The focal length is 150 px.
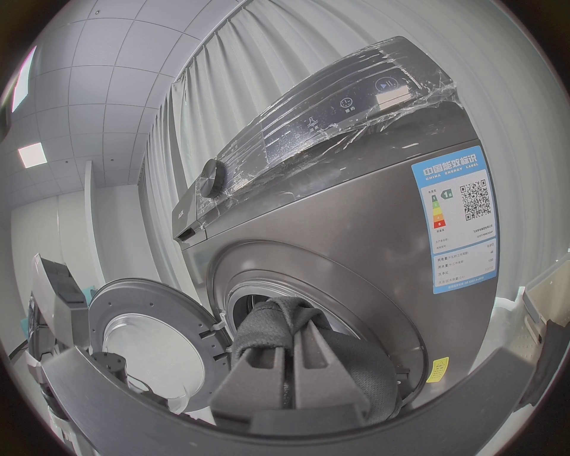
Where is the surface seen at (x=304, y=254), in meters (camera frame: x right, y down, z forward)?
(0.021, 0.029, 0.166)

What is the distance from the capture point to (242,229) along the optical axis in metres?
0.203

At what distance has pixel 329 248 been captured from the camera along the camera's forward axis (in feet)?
0.466

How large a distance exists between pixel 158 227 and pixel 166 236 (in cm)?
35.4

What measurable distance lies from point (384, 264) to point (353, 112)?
12.8 cm

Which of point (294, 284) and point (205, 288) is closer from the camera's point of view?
point (294, 284)

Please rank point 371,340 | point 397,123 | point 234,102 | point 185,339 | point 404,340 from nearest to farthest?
point 397,123 < point 404,340 < point 371,340 < point 185,339 < point 234,102

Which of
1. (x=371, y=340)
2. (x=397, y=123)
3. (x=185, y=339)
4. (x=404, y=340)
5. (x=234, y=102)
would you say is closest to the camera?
(x=397, y=123)

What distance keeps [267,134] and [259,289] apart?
207mm

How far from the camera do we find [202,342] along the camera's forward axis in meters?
0.294

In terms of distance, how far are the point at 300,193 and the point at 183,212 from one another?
0.296m

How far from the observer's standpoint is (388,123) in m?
0.089

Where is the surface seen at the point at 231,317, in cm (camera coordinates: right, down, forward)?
(-11.9, 20.1, 30.3)

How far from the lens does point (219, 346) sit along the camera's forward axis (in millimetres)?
305

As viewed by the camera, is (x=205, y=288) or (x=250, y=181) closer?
(x=250, y=181)

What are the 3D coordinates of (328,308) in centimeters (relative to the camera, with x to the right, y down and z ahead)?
(5.2, 9.7, 16.6)

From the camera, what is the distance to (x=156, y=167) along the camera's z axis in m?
1.532

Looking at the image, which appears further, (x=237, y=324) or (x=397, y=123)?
(x=237, y=324)

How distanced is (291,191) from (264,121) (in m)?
0.092

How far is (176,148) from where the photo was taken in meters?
1.193

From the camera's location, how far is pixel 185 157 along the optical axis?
115.1 cm

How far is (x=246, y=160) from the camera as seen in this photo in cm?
17.2

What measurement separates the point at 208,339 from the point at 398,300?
15.88 inches
